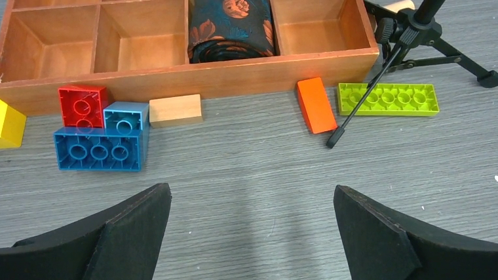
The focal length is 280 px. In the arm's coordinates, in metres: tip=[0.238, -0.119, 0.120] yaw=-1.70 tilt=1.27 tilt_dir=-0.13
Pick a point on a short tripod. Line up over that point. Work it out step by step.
Short tripod: pixel (409, 29)
Where the gripper would land: (249, 227)
Gap right in the image ≈ 0.134 m
Gap up in the image ≈ 0.153 m
Image right, in the arm's axes = (cos(yaw), sin(yaw)) = (cos(-1.70), sin(-1.70)) = (-0.129, -0.992)
Image up, in the arm's axes = (-sin(yaw), cos(yaw)) = (0.992, -0.129)
Move = gap right · image right + gap up · image up = 0.134 · (-0.129, -0.992) + 0.153 · (0.992, -0.129) = (0.134, -0.153) m
Target = tip + move = (0.238, -0.119) + (0.134, -0.153) = (0.372, -0.272) m
Distance to move = √(0.134² + (-0.153)²) = 0.203 m
Already lined up (within 0.02 m)? 0.203 ≥ 0.02, so no
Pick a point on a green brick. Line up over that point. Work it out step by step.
Green brick: pixel (394, 100)
Where the gripper would land: (249, 227)
Gap right in the image ≈ 0.143 m
Gap up in the image ≈ 0.122 m
Image right, in the arm's axes = (cos(yaw), sin(yaw)) = (cos(-1.70), sin(-1.70)) = (-0.129, -0.992)
Image up, in the arm's axes = (-sin(yaw), cos(yaw)) = (0.992, -0.129)
Move = gap right · image right + gap up · image up = 0.143 · (-0.129, -0.992) + 0.122 · (0.992, -0.129) = (0.103, -0.158) m
Target = tip + move = (0.238, -0.119) + (0.103, -0.158) = (0.341, -0.277) m
Distance to move = √(0.103² + (-0.158)²) = 0.189 m
Already lined up (within 0.02 m)? 0.189 ≥ 0.02, so no
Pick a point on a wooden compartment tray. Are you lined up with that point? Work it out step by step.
Wooden compartment tray: pixel (110, 44)
Where the gripper would land: (249, 227)
Gap right in the image ≈ -0.143 m
Gap up in the image ≈ 0.176 m
Image right, in the arm's axes = (cos(yaw), sin(yaw)) = (cos(-1.70), sin(-1.70)) = (-0.129, -0.992)
Image up, in the arm's axes = (-sin(yaw), cos(yaw)) = (0.992, -0.129)
Move = gap right · image right + gap up · image up = -0.143 · (-0.129, -0.992) + 0.176 · (0.992, -0.129) = (0.193, 0.119) m
Target = tip + move = (0.238, -0.119) + (0.193, 0.119) = (0.431, 0.000) m
Distance to move = √(0.193² + 0.119²) = 0.227 m
Lined up (within 0.02 m)? 0.227 ≥ 0.02, so no
